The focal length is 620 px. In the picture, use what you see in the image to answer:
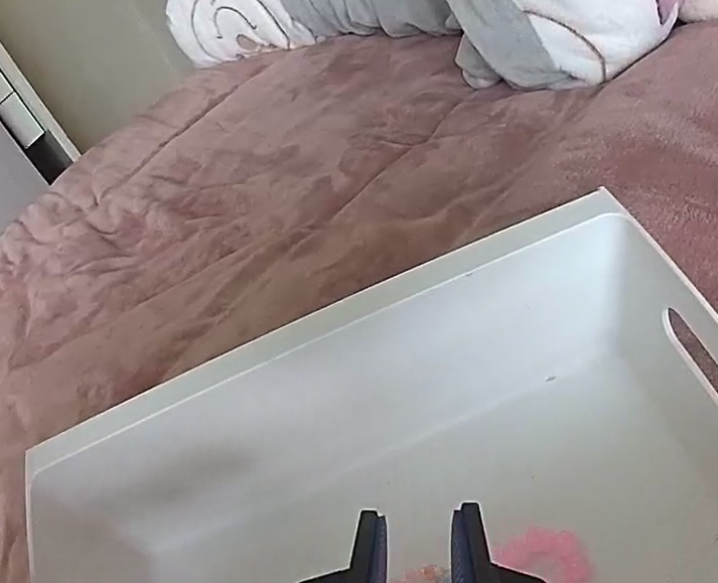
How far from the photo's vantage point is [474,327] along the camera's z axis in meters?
0.269

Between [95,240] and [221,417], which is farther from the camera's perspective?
[95,240]

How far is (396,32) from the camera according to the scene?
833 millimetres

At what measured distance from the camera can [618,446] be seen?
27.6 centimetres

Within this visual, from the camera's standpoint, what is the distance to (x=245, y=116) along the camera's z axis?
2.870 ft

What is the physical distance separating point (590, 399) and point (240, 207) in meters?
0.475

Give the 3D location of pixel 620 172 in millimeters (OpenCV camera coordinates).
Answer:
(171, -83, 380)

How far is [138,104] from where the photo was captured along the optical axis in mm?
2626

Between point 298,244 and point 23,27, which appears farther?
point 23,27

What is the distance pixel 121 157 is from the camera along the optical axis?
95.2cm

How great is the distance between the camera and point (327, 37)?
97.1cm

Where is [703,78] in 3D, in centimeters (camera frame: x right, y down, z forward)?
(26.9, -18.0, 42.1)

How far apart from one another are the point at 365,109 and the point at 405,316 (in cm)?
53.0

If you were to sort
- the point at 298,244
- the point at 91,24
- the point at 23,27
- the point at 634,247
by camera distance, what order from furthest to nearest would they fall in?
the point at 91,24 > the point at 23,27 > the point at 298,244 > the point at 634,247

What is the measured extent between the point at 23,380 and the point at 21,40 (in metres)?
2.184

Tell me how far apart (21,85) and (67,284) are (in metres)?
1.530

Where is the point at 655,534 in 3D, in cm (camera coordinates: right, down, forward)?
(13.3, 10.8, 24.1)

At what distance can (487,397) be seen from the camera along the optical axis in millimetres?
309

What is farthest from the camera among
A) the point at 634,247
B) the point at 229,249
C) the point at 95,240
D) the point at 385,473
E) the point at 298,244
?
the point at 95,240

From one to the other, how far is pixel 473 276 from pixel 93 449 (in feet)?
0.583

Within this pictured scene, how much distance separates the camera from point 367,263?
454mm

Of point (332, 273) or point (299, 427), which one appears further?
point (332, 273)

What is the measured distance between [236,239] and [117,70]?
7.624 ft
